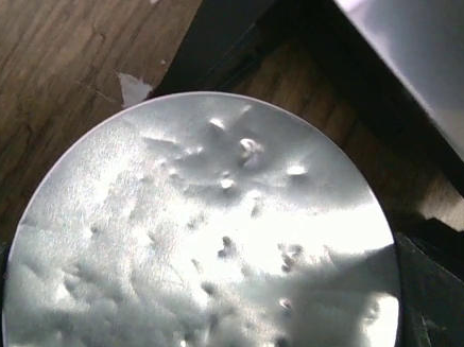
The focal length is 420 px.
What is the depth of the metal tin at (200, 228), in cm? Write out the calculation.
True size: about 7.7 cm
Edges: (17, 228), (389, 228)
Size in pixels = 389 - 17 = 372 px
Distance = focal length * true size / size in pixels = 420 * 7.7 / 372 = 8.7 cm
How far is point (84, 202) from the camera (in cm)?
8.6
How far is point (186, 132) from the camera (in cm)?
9.2
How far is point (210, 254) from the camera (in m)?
0.086
